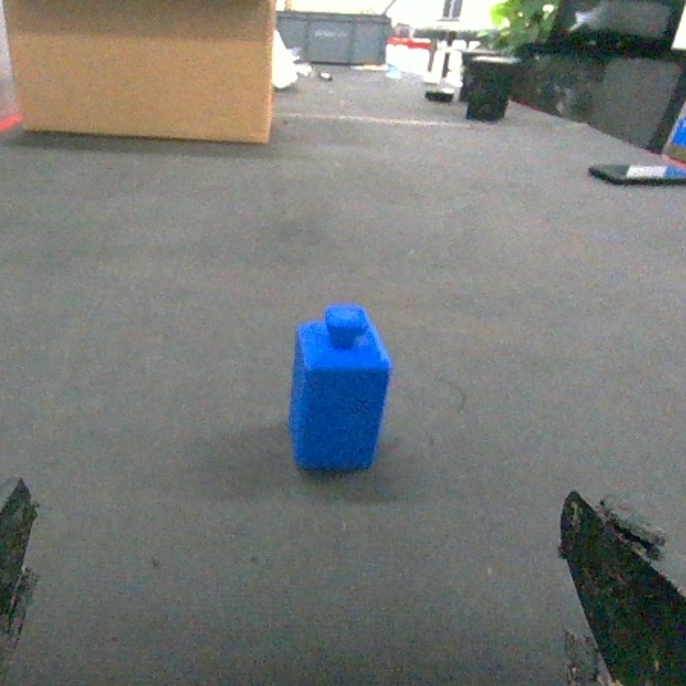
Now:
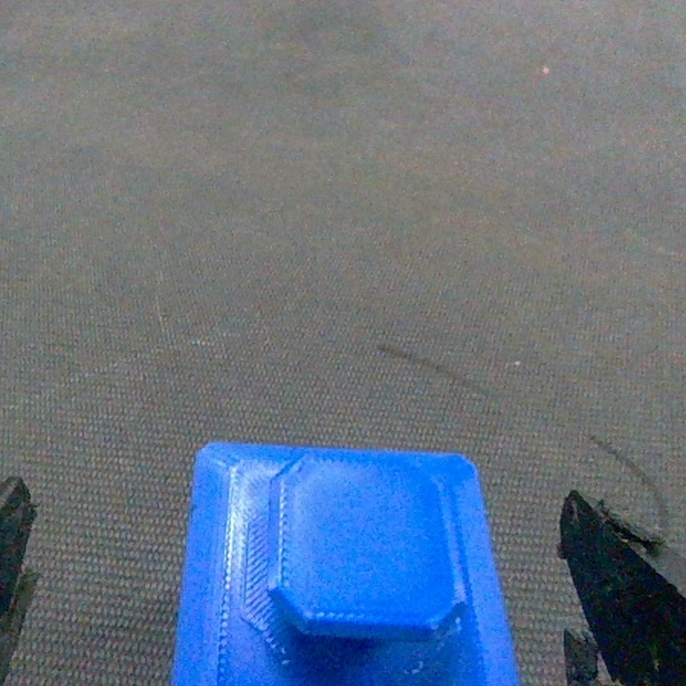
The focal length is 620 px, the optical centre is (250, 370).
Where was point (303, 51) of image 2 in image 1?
[283, 245]
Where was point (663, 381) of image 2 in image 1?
[464, 359]
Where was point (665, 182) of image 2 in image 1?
[471, 295]
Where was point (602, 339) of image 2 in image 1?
[439, 348]
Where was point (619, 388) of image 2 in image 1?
[445, 362]
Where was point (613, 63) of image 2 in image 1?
[448, 248]
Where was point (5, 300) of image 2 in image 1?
[172, 341]
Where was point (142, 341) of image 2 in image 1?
[239, 352]
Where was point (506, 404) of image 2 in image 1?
[398, 367]
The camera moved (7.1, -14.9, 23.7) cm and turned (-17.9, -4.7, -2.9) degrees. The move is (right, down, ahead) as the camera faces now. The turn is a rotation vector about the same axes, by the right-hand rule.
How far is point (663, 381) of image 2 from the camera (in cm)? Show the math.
Match in image 1: (464, 359)
Lens distortion: small
Without the rotation = (464, 359) rotated by (17.9, 4.7, 2.9) degrees = (542, 167)
Shift in y = 167 − 381 = -214 px
Pixels from centre = 167 − 370 = -203 px
Depth = (focal length × move down − pixels from centre × move ahead) / shift = (620 × (-14.9) − (-203) × 23.7) / (-214) = (-9238 − (-4811.1)) / (-214) = -4426.9 / (-214) = 20.7 cm
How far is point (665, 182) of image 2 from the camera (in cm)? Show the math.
Match in image 1: (471, 295)
Lens distortion: small
Without the rotation = (471, 295) rotated by (17.9, 4.7, 2.9) degrees = (564, 92)
Shift in x = 564 − 665 = -101 px
Pixels from centre = 564 − 250 = 314 px
Depth = (focal length × move right − pixels from centre × move ahead) / shift = (620 × 7.1 − 314 × 23.7) / (-101) = (4402 − 7441.8) / (-101) = -3039.8 / (-101) = 30.1 cm
